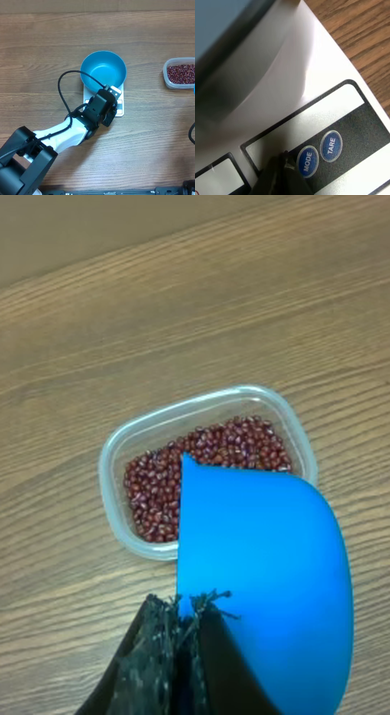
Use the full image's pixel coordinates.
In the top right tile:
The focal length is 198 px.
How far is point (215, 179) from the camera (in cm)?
9.7
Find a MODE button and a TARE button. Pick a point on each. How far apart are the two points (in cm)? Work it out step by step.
MODE button: at (306, 161), depth ≈ 9.9 cm
TARE button: at (331, 146), depth ≈ 10.0 cm
Difference in the image plane ≈ 1.5 cm
Depth difference = 10.0 − 9.9 = 0.1 cm
Total distance = √(difference in the image plane² + depth difference²) = √(1.5² + 0.1²) = 1.5 cm
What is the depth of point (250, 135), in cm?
10.0
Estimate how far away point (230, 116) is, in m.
0.10
